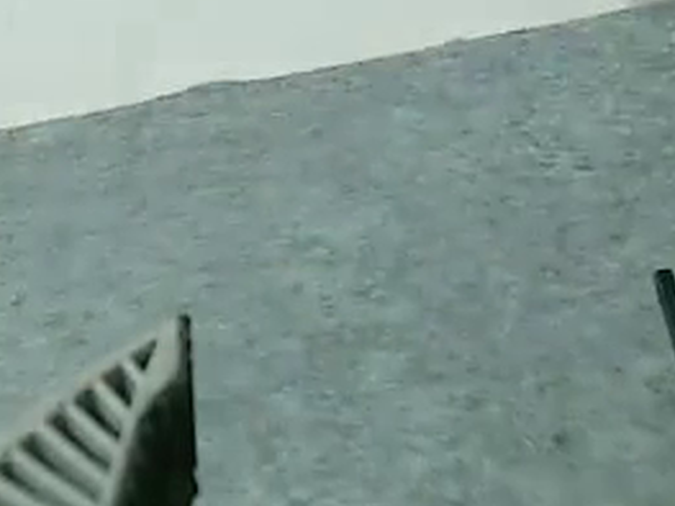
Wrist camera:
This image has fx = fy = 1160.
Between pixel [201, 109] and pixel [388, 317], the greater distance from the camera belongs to pixel [201, 109].
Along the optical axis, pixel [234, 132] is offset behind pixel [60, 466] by 35.9 centimeters.
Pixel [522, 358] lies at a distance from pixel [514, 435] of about 2.8 centimeters.
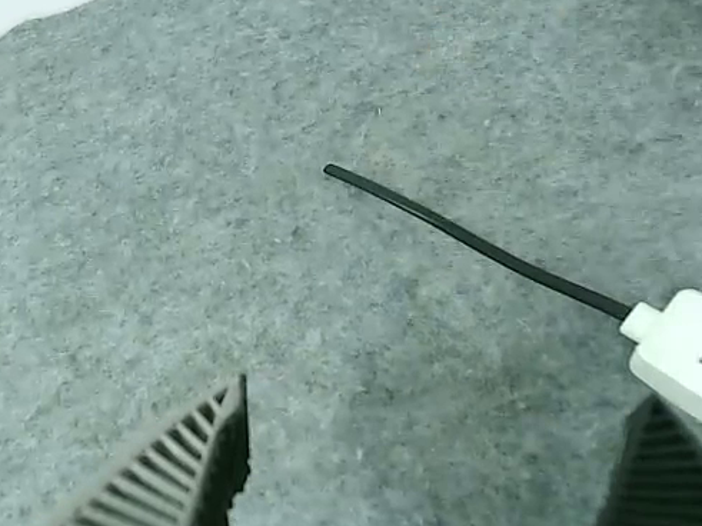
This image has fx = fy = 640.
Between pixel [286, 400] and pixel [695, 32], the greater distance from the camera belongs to pixel [695, 32].
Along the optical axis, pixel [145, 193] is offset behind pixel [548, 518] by 10.2 centimeters.
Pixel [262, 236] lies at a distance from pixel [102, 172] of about 9.9 centimeters.
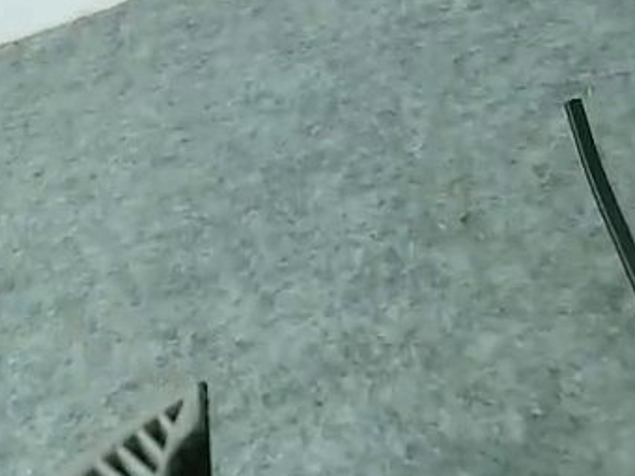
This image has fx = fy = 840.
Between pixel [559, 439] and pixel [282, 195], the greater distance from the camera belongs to pixel [282, 195].
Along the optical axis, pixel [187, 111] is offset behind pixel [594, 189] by 9.7 centimeters.
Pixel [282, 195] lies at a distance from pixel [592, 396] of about 13.7 centimeters.
